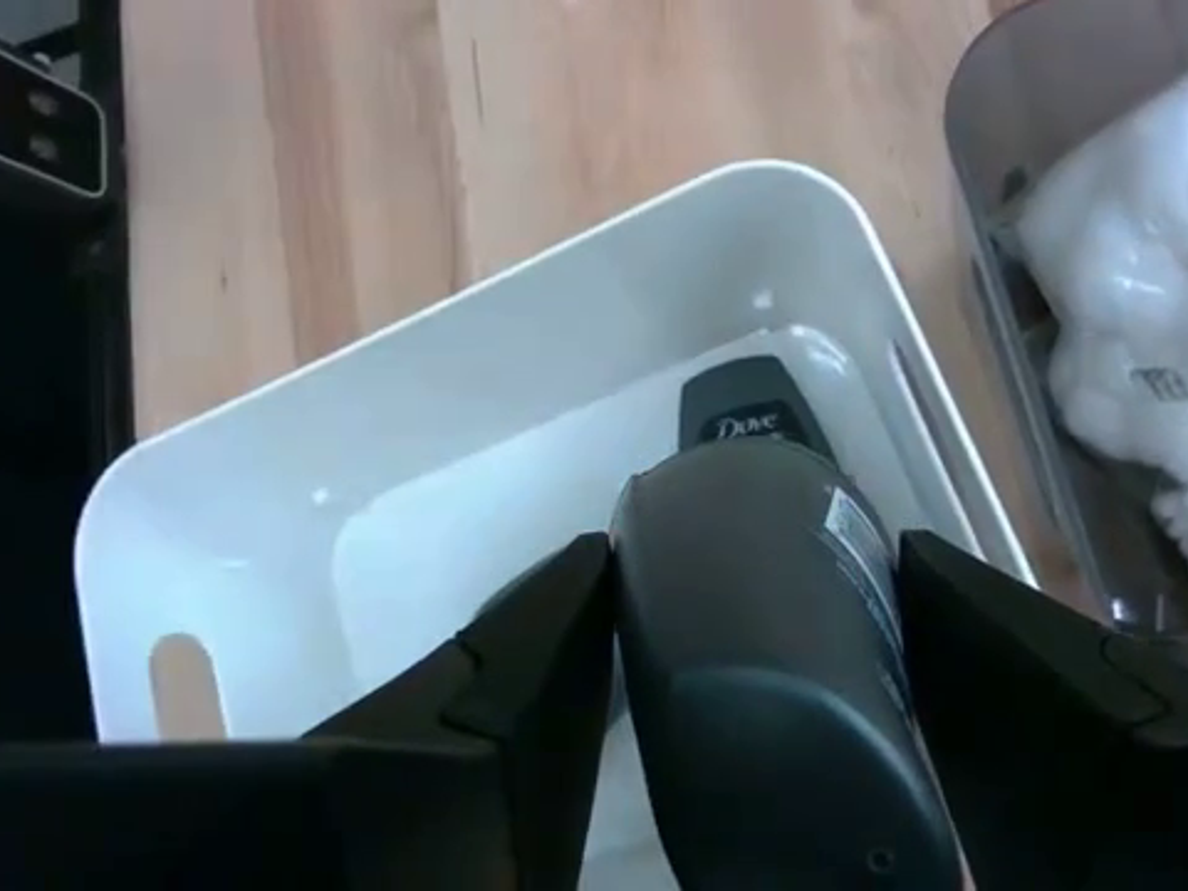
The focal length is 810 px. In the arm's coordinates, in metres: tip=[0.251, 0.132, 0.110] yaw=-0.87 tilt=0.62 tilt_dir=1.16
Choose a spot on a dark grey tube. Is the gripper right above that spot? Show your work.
Dark grey tube: pixel (758, 629)
Going straight down, the gripper lands at: (771, 578)
Offset right in the image: about 0.005 m
Offset up in the image: about -0.006 m
Image right, in the arm's axes = (cos(yaw), sin(yaw)) = (cos(-0.87), sin(-0.87)) = (0.645, -0.764)
Image up, in the arm's axes = (-sin(yaw), cos(yaw)) = (0.764, 0.645)
Move = offset right * image right + offset up * image up = 0.005 * (0.645, -0.764) + (-0.006) * (0.764, 0.645) = (-0.001, -0.008) m
Target = tip + move = (0.251, 0.132) + (-0.001, -0.008) = (0.250, 0.124) m
Length of the move = sqrt((-0.001)^2 + (-0.008)^2) = 0.008 m
Lined up (within 0.02 m)? 0.008 < 0.02, so yes
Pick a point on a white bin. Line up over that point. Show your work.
White bin: pixel (402, 372)
Going straight down, the gripper lands at: (771, 578)
Offset right in the image: about -0.099 m
Offset up in the image: about 0.050 m
Image right, in the arm's axes = (cos(yaw), sin(yaw)) = (cos(-0.87), sin(-0.87)) = (0.645, -0.764)
Image up, in the arm's axes = (-sin(yaw), cos(yaw)) = (0.764, 0.645)
Move = offset right * image right + offset up * image up = -0.099 * (0.645, -0.764) + 0.050 * (0.764, 0.645) = (-0.026, 0.108) m
Target = tip + move = (0.251, 0.132) + (-0.026, 0.108) = (0.225, 0.240) m
Length of the move = sqrt((-0.026)^2 + 0.108^2) = 0.111 m
Lined up before moving (within 0.02 m)? 0.111 >= 0.02, so no
